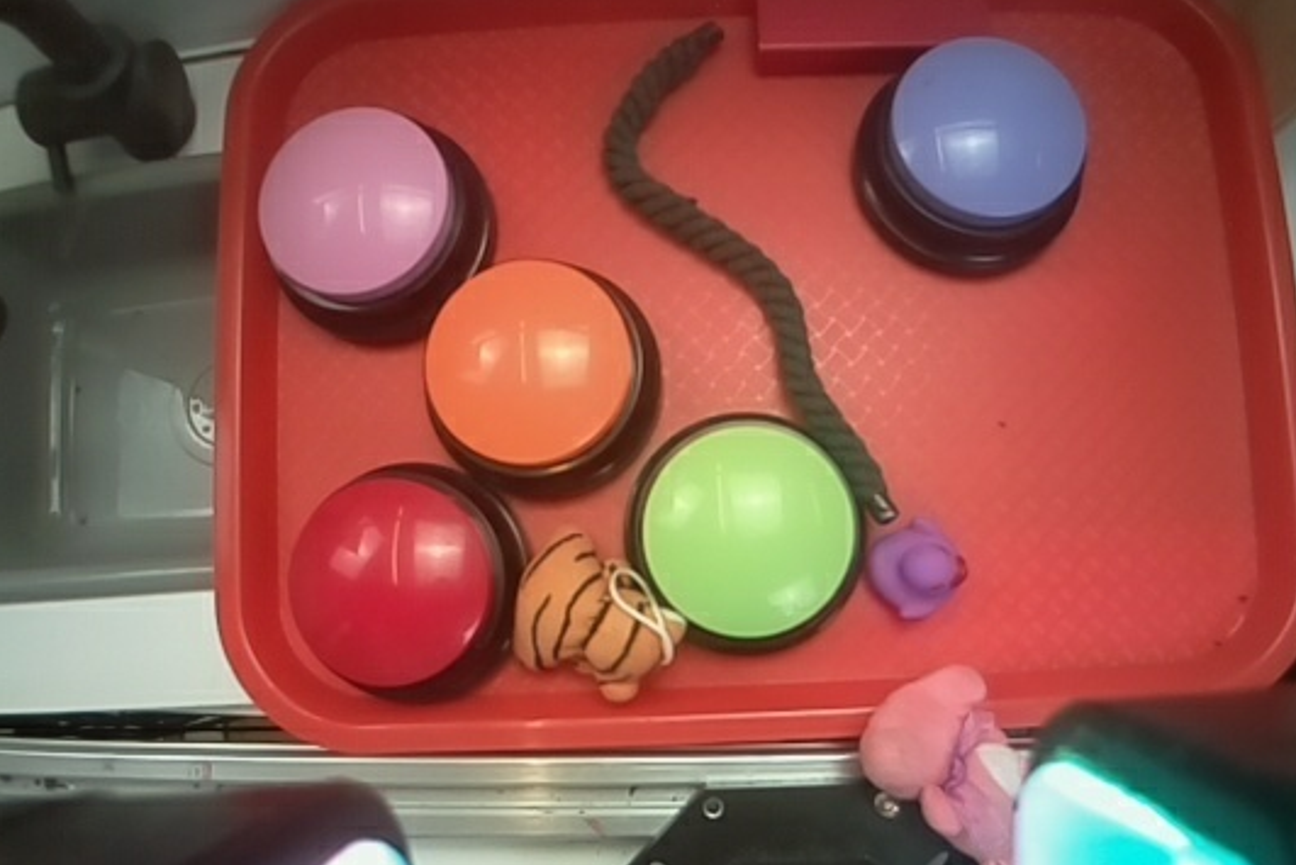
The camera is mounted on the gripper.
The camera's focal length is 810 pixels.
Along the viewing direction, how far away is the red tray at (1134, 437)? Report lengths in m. Around 0.303m.
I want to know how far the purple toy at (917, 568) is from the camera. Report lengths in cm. The depth is 28.6cm.
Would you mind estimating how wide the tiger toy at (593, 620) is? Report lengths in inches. Somewhere near 2.2in.
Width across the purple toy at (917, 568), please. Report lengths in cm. Around 3.3cm across.
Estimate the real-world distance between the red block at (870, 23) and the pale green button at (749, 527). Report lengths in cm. Straight line: 20.1cm.
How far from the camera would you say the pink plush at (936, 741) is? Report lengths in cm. Estimated at 27.0cm.
